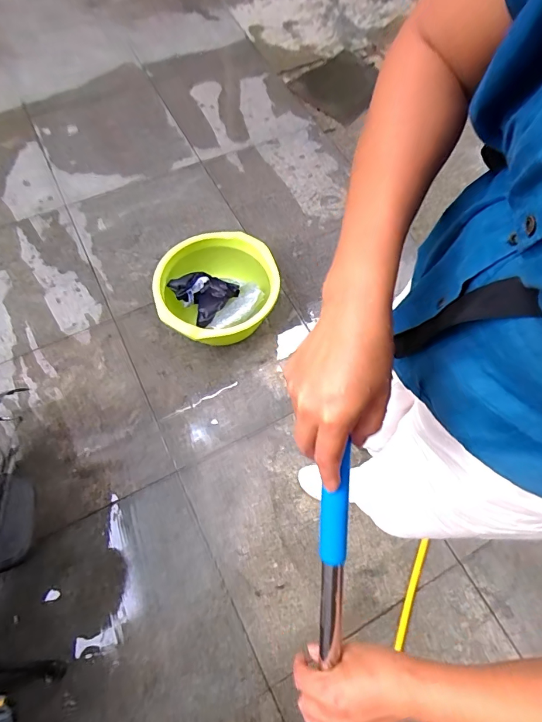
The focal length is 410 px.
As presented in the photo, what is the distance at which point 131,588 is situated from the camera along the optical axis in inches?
42.93

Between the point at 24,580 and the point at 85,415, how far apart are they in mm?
459

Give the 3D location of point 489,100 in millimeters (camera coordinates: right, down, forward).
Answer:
(148, -176, 279)

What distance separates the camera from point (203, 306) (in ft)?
4.28

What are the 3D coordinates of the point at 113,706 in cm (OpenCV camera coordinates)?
(-37.5, 82.2, 98.0)

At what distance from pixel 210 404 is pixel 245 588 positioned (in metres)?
0.52

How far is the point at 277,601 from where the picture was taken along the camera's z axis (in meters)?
1.07

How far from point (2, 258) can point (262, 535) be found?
4.370ft

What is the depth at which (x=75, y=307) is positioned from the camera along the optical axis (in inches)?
56.32

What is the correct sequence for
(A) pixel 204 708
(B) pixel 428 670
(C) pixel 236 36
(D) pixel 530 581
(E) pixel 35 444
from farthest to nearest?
(C) pixel 236 36 > (E) pixel 35 444 > (D) pixel 530 581 > (A) pixel 204 708 > (B) pixel 428 670

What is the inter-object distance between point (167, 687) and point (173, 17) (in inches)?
111.29

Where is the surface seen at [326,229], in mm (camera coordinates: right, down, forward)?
(217, -510, 1601)

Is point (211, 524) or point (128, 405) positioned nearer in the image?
point (211, 524)

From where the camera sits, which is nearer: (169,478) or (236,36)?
(169,478)

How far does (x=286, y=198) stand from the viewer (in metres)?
1.64

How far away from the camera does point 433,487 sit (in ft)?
1.70

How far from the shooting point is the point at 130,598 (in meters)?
1.08

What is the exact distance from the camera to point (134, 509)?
1.17 m

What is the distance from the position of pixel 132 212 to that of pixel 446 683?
1668 millimetres

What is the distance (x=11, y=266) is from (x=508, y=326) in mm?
1658

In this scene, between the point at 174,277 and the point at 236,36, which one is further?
the point at 236,36

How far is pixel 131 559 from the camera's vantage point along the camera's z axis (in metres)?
1.12

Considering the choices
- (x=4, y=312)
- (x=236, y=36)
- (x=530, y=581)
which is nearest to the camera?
(x=530, y=581)
